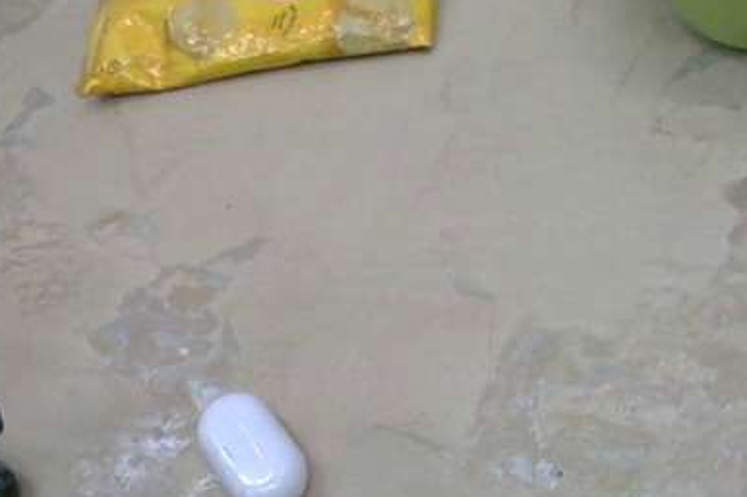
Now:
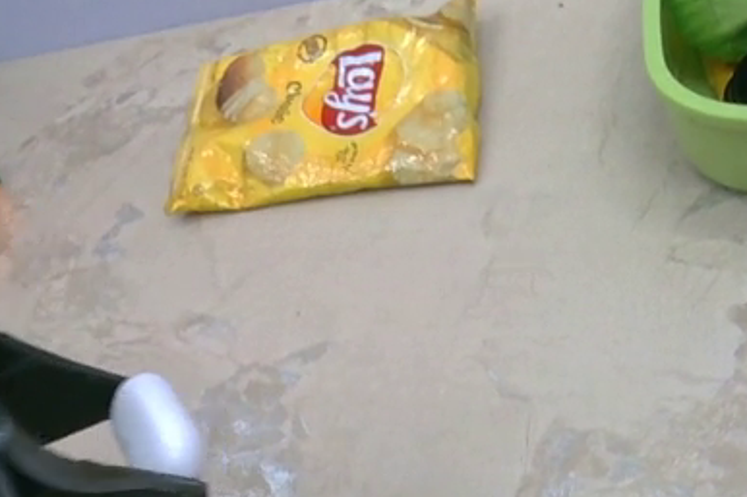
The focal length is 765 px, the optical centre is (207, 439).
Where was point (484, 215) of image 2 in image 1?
[442, 87]
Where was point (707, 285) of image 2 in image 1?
[697, 159]
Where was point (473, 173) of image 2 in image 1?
[429, 38]
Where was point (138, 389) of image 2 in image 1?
moved
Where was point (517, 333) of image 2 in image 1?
[479, 221]
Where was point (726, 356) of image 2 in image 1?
[719, 241]
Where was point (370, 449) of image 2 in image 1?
[311, 359]
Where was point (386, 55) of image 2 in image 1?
out of view
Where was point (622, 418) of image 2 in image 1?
[599, 315]
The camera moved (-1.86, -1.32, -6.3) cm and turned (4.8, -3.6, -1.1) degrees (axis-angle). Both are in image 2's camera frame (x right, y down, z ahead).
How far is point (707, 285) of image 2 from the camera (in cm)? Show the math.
Match in image 1: (697, 159)
Lens distortion: too large to triangulate
Estimated depth: about 40.7 cm
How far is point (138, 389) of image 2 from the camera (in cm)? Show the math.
Match in image 1: it moved, so can't triangulate
Estimated depth: about 35.0 cm
